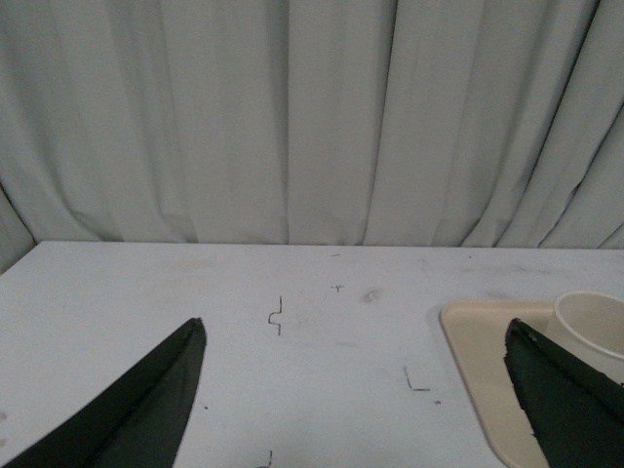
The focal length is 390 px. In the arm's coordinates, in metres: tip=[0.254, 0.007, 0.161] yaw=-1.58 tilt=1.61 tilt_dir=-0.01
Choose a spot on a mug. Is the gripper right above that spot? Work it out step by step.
Mug: pixel (594, 323)
Spot straight below the gripper: below the image
Offset right in the image ≈ 0.299 m
Offset up in the image ≈ 0.241 m
Image right, in the arm's axes = (cos(yaw), sin(yaw)) = (cos(-1.58), sin(-1.58)) = (-0.009, -1.000)
Image up, in the arm's axes = (-sin(yaw), cos(yaw)) = (1.000, -0.009)
Move = offset right · image right + offset up · image up = 0.299 · (-0.009, -1.000) + 0.241 · (1.000, -0.009) = (0.238, -0.301) m
New position = tip + move = (0.254, 0.007) + (0.238, -0.301) = (0.492, -0.294) m
Length of the move = √(0.238² + (-0.301)²) = 0.384 m
Lined up (within 0.02 m)? 0.384 ≥ 0.02, so no
